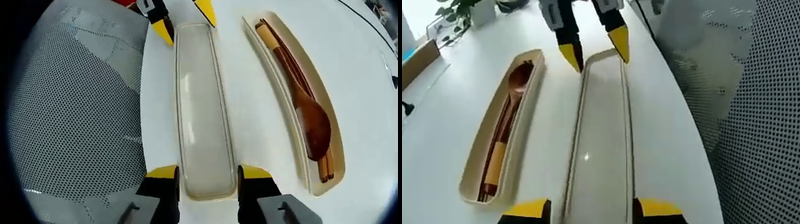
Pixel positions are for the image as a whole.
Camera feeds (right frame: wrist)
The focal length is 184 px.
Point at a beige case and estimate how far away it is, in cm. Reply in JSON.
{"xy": [480, 150], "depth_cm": 16.0}
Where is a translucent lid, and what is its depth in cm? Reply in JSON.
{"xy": [601, 153], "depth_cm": 16.0}
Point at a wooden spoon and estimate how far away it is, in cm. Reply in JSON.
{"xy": [521, 80], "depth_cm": 23.0}
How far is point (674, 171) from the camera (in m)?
0.140
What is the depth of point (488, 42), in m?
0.457
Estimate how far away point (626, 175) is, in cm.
14.2
